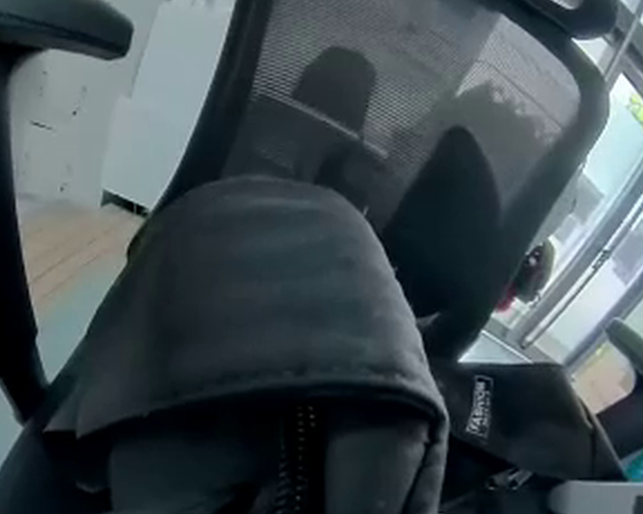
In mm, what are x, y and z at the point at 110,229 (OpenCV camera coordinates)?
(-1004, -170, 1448)

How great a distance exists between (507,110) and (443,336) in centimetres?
31.0

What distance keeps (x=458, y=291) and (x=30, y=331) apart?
47.5 centimetres

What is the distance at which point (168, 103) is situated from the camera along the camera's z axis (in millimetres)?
1455

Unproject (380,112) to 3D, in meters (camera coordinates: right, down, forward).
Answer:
(0.068, -0.162, 0.382)

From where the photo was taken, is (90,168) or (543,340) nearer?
(90,168)

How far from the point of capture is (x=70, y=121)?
1.460 metres

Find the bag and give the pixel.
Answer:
[277, 347]

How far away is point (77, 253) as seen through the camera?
45.97 inches

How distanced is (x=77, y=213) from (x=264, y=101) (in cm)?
165.4

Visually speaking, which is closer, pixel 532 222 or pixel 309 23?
pixel 309 23

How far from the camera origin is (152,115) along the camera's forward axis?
1473 millimetres

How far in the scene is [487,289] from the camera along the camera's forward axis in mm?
455

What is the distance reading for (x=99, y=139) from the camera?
150.2cm

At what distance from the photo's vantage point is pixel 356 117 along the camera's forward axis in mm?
377

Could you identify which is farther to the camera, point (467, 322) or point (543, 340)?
point (543, 340)

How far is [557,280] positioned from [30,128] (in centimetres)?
382.6

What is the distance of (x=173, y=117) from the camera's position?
1.474 metres
